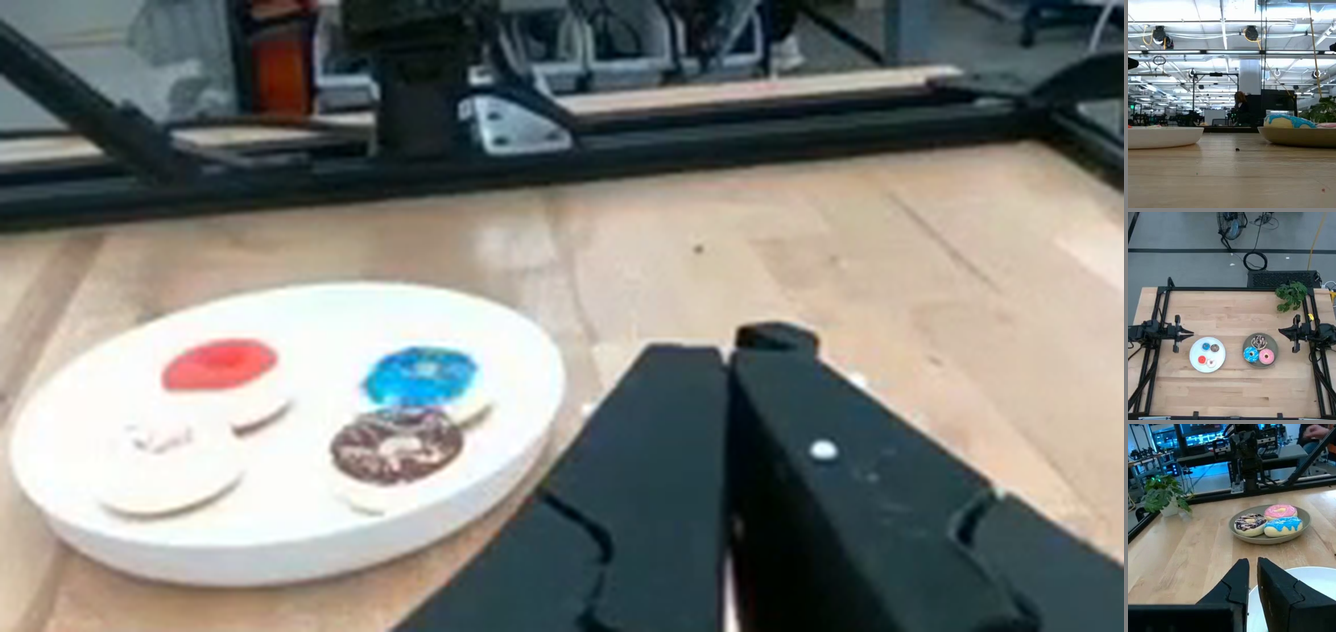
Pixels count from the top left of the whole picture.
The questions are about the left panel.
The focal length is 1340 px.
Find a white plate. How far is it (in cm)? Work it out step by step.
Pixel: (295, 523)
Opposite edges: (17, 481), (562, 390)
Apparent span = sqrt((562 - 17)^2 + (481 - 390)^2) = 553 px
Actual span ≈ 18.8 cm
Depth = focal length * actual span / apparent span = 1340 * 18.8 / 553 = 45.6 cm
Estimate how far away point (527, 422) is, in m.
0.467
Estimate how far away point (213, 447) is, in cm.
46.7
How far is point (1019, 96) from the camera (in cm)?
80.2
